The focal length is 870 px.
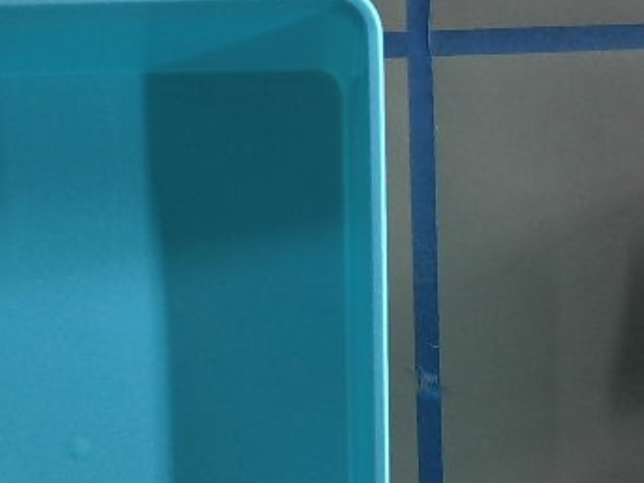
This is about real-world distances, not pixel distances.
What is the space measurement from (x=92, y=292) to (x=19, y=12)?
13.1 cm

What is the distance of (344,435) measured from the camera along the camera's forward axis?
355mm

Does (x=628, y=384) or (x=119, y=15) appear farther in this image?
(x=628, y=384)

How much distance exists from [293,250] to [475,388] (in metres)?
0.092

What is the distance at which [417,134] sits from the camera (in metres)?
0.346

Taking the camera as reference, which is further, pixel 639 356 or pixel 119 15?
pixel 639 356

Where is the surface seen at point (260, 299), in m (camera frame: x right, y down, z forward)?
(-0.025, 0.023, 0.351)

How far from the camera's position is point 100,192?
0.349m

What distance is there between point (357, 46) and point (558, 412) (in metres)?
0.174

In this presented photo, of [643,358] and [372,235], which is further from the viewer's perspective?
[643,358]

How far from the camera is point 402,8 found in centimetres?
34.3

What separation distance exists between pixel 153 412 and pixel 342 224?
4.26 inches

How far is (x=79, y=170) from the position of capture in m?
0.348

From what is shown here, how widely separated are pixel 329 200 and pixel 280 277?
0.037 meters

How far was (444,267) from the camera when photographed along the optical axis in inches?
13.77

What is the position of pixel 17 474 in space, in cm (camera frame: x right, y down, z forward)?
(-12.4, 9.5, 35.7)

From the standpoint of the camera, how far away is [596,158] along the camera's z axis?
13.61 inches

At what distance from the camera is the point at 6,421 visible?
35.6 cm

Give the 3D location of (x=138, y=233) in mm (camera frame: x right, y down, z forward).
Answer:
(-73, -3, 350)

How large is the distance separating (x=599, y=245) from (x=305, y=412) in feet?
0.447

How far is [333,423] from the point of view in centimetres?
35.4
